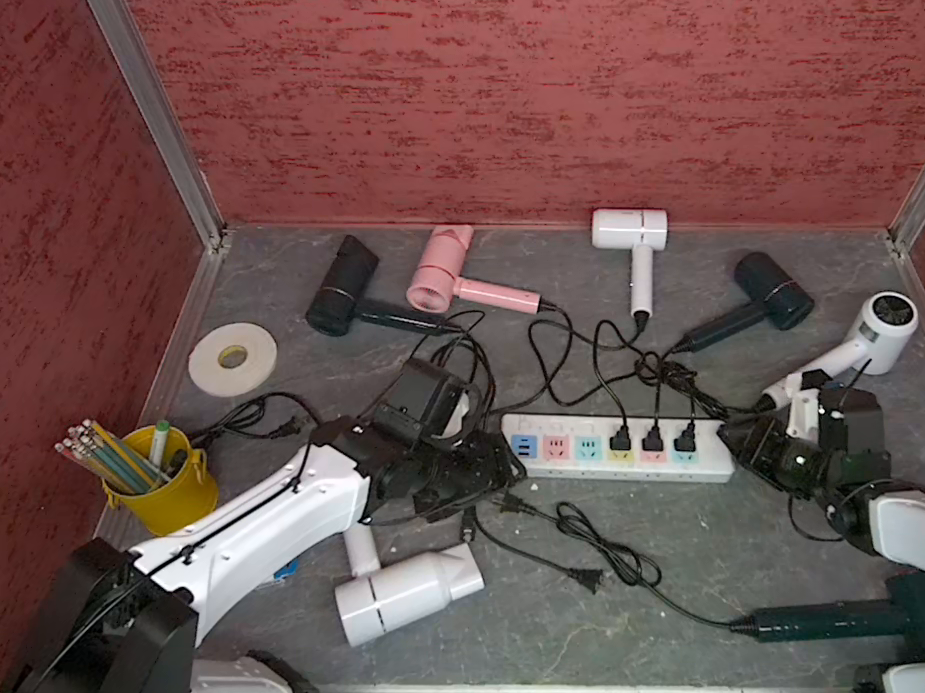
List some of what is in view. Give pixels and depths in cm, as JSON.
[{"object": "white square hair dryer", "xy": [642, 231], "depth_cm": 115.5}, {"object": "white tape roll", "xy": [232, 359], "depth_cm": 105.8}, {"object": "bundle of pencils", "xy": [89, 443], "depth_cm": 78.1}, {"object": "white hair dryer front", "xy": [379, 598], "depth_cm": 78.7}, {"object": "black hair dryer", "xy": [337, 304], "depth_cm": 106.6}]
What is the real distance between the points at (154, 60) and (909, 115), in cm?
110.3
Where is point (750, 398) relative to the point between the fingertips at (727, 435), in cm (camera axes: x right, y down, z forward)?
5.6, -3.6, 8.5
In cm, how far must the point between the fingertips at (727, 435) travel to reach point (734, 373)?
14.0
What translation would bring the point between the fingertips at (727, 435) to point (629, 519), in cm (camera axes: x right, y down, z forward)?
-13.0, 10.2, -2.3
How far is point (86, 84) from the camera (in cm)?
91.9
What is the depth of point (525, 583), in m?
0.865
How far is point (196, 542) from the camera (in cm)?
47.7
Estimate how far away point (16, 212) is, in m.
0.795
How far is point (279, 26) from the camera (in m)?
0.976
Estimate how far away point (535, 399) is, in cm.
102.0
